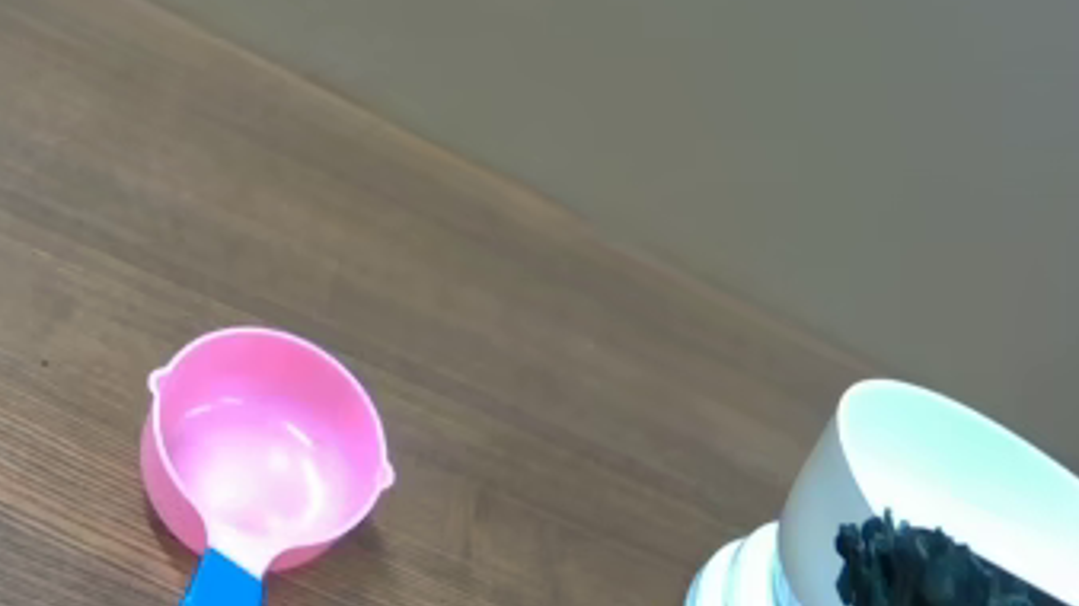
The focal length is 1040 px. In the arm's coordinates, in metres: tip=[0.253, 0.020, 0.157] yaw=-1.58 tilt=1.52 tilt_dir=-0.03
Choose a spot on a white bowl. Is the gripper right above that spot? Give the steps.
White bowl: at (917, 460)
Spot straight below the gripper: below the picture
Offset right in the picture ≈ 0.259 m
Offset up in the picture ≈ 0.220 m
Picture right, in the arm's axes = (cos(yaw), sin(yaw)) = (cos(-1.58), sin(-1.58)) = (-0.009, -1.000)
Picture up, in the arm's axes = (-sin(yaw), cos(yaw)) = (1.000, -0.009)
Move = offset right × picture right + offset up × picture up = 0.259 × (-0.009, -1.000) + 0.220 × (1.000, -0.009) = (0.218, -0.261) m
New position = tip + move = (0.253, 0.020) + (0.218, -0.261) = (0.471, -0.241) m
Length of the move = √(0.218² + (-0.261)²) = 0.340 m
Lined up (within 0.02 m)? 0.340 ≥ 0.02, so no
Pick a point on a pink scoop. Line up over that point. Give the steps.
Pink scoop: at (266, 448)
Spot straight below the gripper: below the picture
Offset right in the picture ≈ 0.031 m
Offset up in the picture ≈ 0.186 m
Picture right, in the arm's axes = (cos(yaw), sin(yaw)) = (cos(-1.58), sin(-1.58)) = (-0.009, -1.000)
Picture up, in the arm's axes = (-sin(yaw), cos(yaw)) = (1.000, -0.009)
Move = offset right × picture right + offset up × picture up = 0.031 × (-0.009, -1.000) + 0.186 × (1.000, -0.009) = (0.186, -0.033) m
New position = tip + move = (0.253, 0.020) + (0.186, -0.033) = (0.439, -0.013) m
Length of the move = √(0.186² + (-0.033)²) = 0.189 m
Lined up already (within 0.02 m)? 0.189 ≥ 0.02, so no
